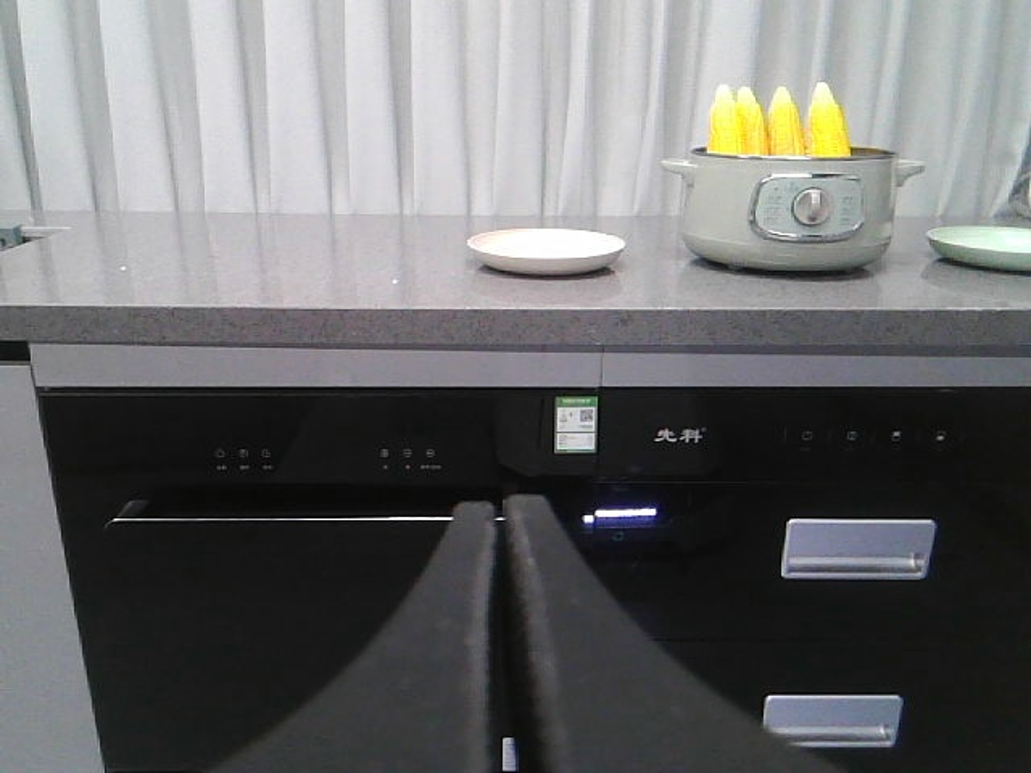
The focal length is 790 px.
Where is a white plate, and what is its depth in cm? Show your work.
Position in the image: (503, 256)
Edges: (474, 252), (621, 252)
Apparent span = 621 - 474 = 147 px
Real span: about 17.2 cm
Depth = focal length * real span / apparent span = 790 * 17.2 / 147 = 92.4 cm
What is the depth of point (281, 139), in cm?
136.4
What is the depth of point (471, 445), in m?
0.854
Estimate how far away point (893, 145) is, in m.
1.361
